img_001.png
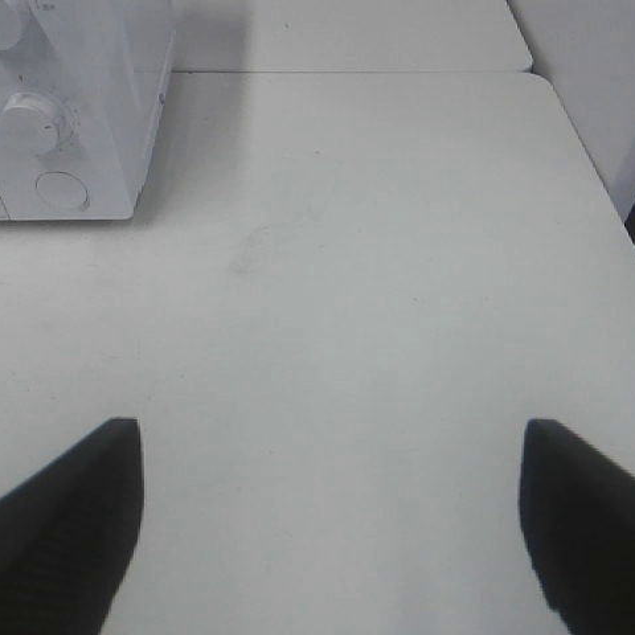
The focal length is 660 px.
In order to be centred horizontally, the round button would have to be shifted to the right.
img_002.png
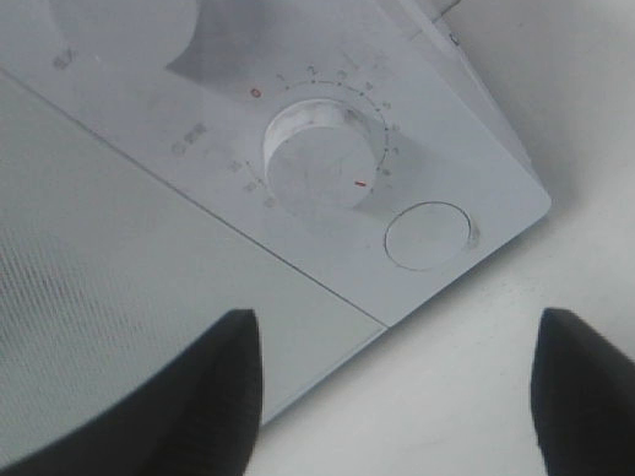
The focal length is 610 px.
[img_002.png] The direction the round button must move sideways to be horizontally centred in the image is left.
